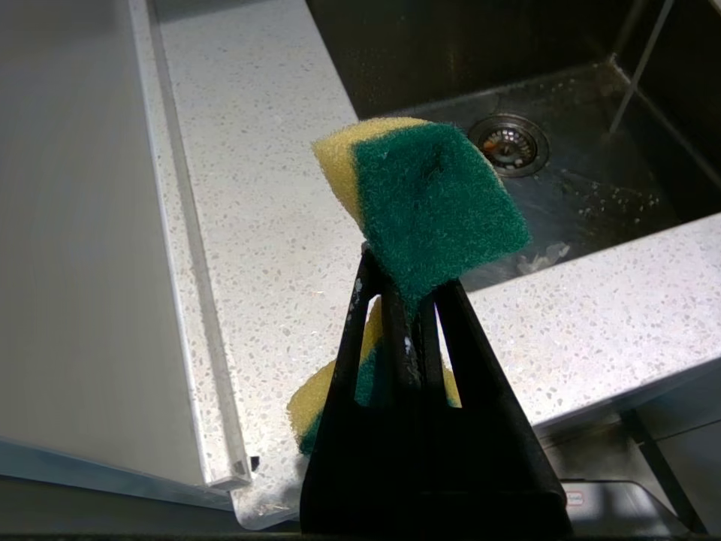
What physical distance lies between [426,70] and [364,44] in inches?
4.23

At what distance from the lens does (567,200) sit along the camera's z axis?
675mm

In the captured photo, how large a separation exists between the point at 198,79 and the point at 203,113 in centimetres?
4.6

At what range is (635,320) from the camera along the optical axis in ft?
1.15

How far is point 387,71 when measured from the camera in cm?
66.8

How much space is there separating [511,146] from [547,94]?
12.4 centimetres

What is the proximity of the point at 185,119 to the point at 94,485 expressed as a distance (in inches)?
13.75

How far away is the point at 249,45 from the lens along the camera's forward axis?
49.8 centimetres

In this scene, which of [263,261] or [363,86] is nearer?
[263,261]

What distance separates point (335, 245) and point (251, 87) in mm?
191

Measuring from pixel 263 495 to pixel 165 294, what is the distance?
13.9cm

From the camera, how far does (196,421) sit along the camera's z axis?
283mm

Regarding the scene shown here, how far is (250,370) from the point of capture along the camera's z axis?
348 mm

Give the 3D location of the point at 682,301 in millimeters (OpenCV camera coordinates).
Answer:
(238, 23, 359)

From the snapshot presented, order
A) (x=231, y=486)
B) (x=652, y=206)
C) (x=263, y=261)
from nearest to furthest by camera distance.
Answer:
1. (x=231, y=486)
2. (x=263, y=261)
3. (x=652, y=206)

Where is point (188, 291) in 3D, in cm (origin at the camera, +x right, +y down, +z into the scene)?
(-11.6, 1.5, 32.9)

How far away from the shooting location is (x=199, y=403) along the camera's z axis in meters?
0.29

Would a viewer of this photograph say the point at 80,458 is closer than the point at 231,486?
Yes

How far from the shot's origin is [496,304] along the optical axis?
1.205ft

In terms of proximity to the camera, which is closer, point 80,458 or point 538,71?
point 80,458

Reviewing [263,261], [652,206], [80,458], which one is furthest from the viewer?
[652,206]

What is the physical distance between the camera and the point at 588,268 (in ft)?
1.24

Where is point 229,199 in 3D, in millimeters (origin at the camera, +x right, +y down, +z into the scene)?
(-110, -59, 411)
